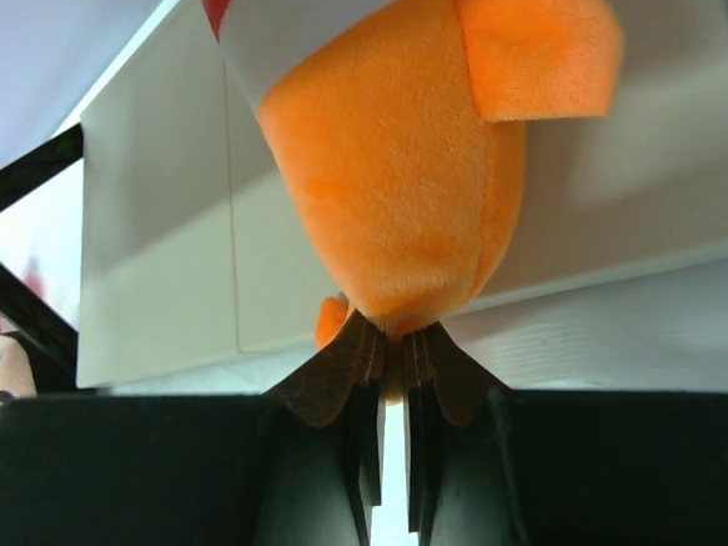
**How much approach distance remains between the fingertips and the orange plush shark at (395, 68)?
A: 0.019 meters B: 0.009 meters C: 0.002 meters D: 0.004 meters**
A: 0.019 meters

